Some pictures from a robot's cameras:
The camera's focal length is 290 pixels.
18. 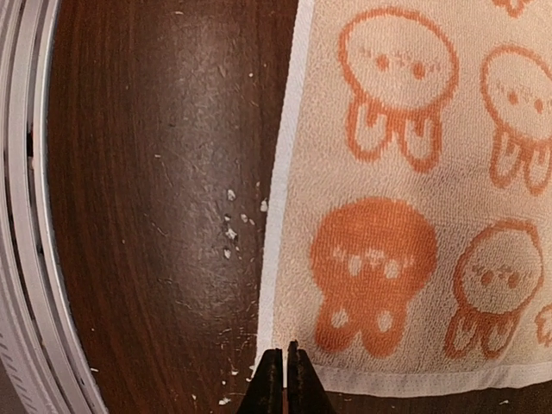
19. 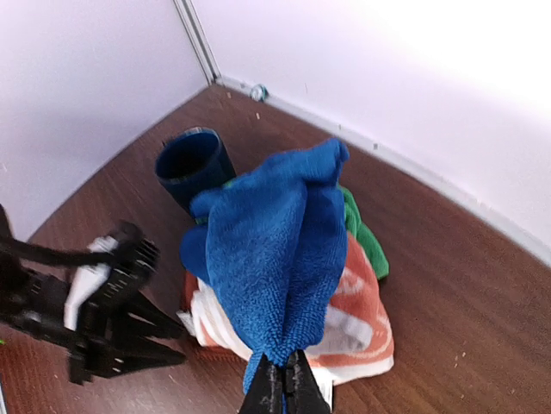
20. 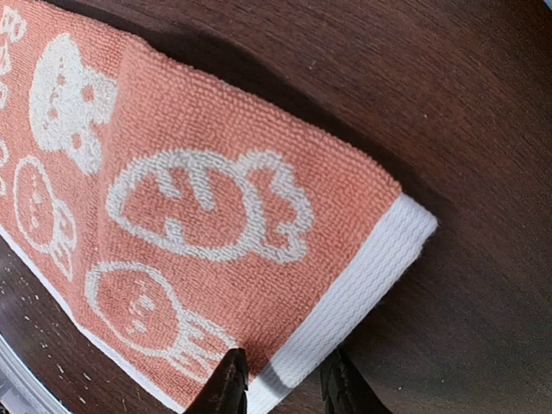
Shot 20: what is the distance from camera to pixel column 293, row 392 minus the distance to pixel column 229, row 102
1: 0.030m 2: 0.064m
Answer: 1
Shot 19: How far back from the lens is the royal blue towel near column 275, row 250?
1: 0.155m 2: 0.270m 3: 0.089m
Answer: 1
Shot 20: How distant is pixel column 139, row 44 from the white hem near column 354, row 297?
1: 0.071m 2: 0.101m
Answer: 2
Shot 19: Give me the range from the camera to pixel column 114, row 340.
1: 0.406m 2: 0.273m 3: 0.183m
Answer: 3
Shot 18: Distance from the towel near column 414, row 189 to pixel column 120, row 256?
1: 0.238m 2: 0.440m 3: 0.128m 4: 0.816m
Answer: 3
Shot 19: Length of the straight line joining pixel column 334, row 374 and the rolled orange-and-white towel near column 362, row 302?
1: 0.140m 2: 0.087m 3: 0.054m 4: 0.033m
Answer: 2
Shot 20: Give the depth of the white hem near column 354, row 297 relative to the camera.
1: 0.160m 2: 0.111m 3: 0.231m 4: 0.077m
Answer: 4
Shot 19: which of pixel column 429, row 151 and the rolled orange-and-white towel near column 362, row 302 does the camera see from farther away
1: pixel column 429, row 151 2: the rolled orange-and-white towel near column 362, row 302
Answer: 1
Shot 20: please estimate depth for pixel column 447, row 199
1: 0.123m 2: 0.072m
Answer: 2
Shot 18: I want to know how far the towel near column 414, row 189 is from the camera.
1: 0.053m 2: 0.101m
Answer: 2
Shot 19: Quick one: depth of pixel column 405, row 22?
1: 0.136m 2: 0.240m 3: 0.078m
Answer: 2
